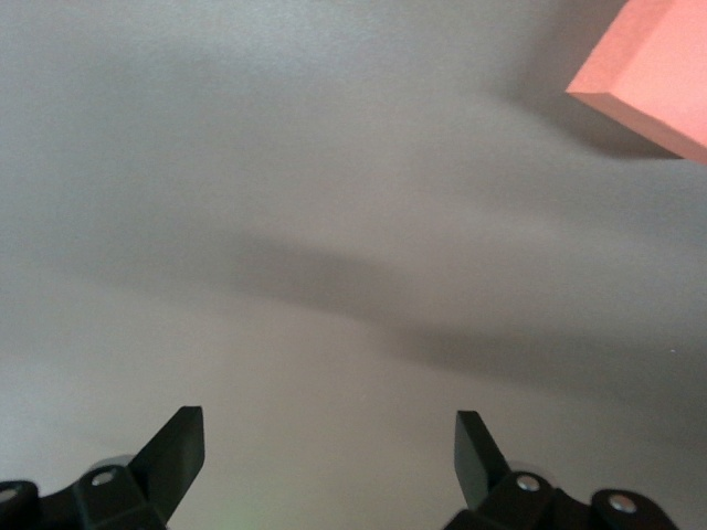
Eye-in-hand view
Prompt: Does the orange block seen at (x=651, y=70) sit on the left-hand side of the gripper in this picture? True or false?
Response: False

